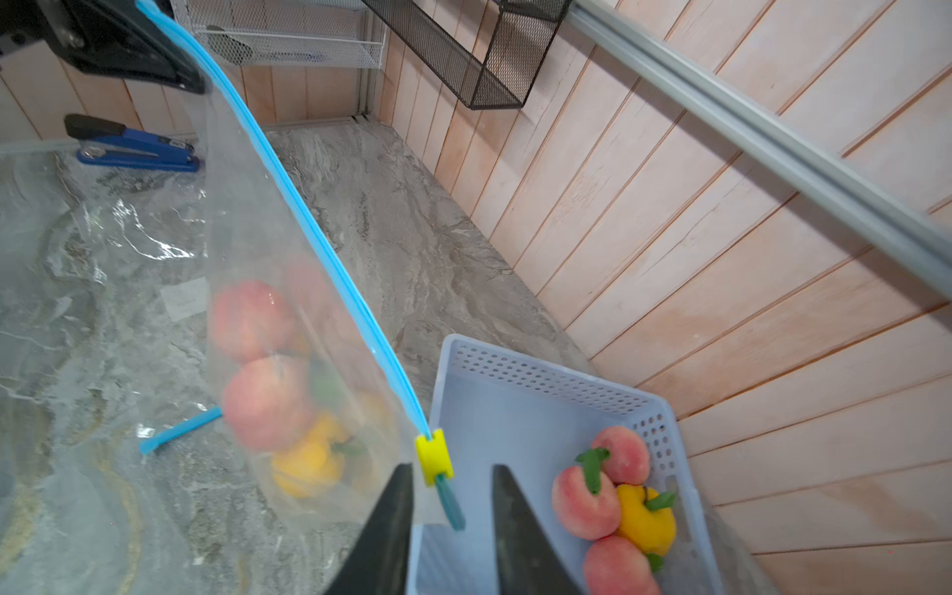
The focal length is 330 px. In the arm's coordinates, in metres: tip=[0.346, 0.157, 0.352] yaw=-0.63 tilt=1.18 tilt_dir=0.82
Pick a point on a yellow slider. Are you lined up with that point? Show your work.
Yellow slider: pixel (434, 458)
Going straight down, the gripper lands at: (449, 490)
Error right in the image ≈ -0.006 m
Error up in the image ≈ 0.007 m
Image right, in the arm's axes = (cos(yaw), sin(yaw)) = (cos(-0.63), sin(-0.63)) = (0.808, -0.589)
Image up, in the arm's axes = (-sin(yaw), cos(yaw)) = (0.589, 0.808)
Move = error right · image right + error up · image up = -0.006 · (0.808, -0.589) + 0.007 · (0.589, 0.808) = (-0.001, 0.009) m
Goal = tip + move = (0.346, 0.157) + (-0.001, 0.009) = (0.345, 0.166) m
Distance to move = √((-0.001)² + 0.009²) = 0.009 m
Lined up (within 0.02 m)? 0.009 < 0.02, so yes
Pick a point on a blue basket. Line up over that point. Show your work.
Blue basket: pixel (541, 371)
Going straight down, the gripper lands at: (449, 490)
Error right in the image ≈ 0.198 m
Error up in the image ≈ 0.197 m
Image right, in the arm's axes = (cos(yaw), sin(yaw)) = (cos(-0.63), sin(-0.63)) = (0.808, -0.589)
Image up, in the arm's axes = (-sin(yaw), cos(yaw)) = (0.589, 0.808)
Move = error right · image right + error up · image up = 0.198 · (0.808, -0.589) + 0.197 · (0.589, 0.808) = (0.276, 0.043) m
Goal = tip + move = (0.346, 0.157) + (0.276, 0.043) = (0.622, 0.200) m
Distance to move = √(0.276² + 0.043²) = 0.279 m
Lined up to begin with (within 0.02 m)? 0.279 ≥ 0.02, so no
